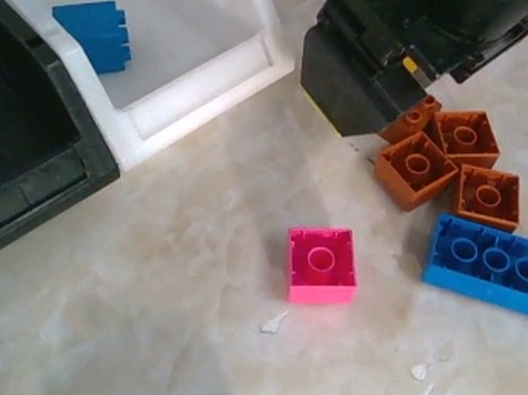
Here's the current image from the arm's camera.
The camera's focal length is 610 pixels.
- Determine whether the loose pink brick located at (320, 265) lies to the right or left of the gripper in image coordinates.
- Right.
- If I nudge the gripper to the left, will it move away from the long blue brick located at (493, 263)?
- Yes.
